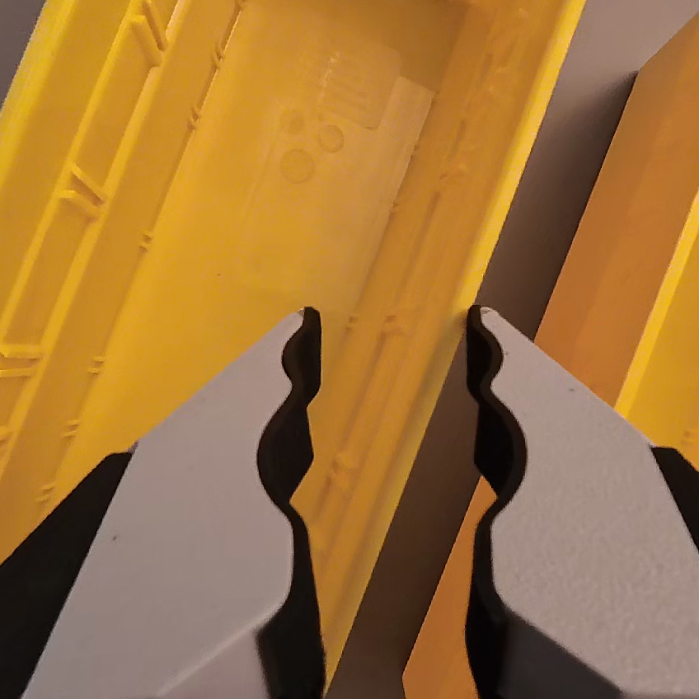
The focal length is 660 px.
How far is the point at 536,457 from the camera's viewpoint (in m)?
0.09

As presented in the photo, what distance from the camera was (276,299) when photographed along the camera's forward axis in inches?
9.66

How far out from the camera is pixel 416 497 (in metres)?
0.26

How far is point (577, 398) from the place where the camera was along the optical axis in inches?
4.00

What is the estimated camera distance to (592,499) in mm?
82

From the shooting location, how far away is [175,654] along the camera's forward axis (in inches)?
2.66

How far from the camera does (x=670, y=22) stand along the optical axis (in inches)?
10.66

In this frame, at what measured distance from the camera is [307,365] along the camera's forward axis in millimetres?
129
